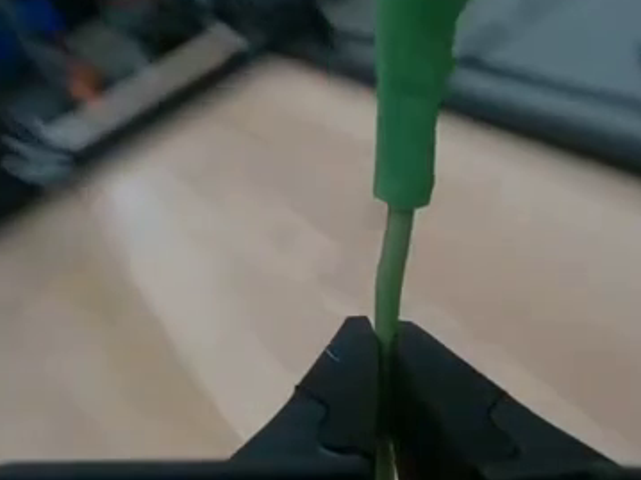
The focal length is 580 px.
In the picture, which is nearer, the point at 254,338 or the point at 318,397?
the point at 318,397

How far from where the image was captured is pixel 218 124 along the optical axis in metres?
0.584

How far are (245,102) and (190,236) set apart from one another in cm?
19.6

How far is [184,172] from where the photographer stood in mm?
541

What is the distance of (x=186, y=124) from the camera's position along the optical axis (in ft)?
1.995

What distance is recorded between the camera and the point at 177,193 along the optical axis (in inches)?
20.34

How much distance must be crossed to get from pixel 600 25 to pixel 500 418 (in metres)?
2.195

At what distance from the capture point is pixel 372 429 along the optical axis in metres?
0.065

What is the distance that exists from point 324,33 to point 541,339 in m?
0.447

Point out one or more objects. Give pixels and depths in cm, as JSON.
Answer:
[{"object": "green stem", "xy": [395, 184], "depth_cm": 9.5}]

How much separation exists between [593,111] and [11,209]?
55.7 centimetres

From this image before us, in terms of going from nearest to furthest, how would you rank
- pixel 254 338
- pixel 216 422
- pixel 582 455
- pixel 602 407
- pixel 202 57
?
pixel 582 455, pixel 602 407, pixel 216 422, pixel 254 338, pixel 202 57

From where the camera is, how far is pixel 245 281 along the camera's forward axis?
1.335 ft

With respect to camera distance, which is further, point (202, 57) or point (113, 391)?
point (202, 57)

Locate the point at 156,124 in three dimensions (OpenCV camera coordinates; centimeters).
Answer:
(-18.0, -12.7, 63.2)

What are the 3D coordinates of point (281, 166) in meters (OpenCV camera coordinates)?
(-0.033, -0.062, 0.492)

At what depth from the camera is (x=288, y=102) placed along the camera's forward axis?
570mm

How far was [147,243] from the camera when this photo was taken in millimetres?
479
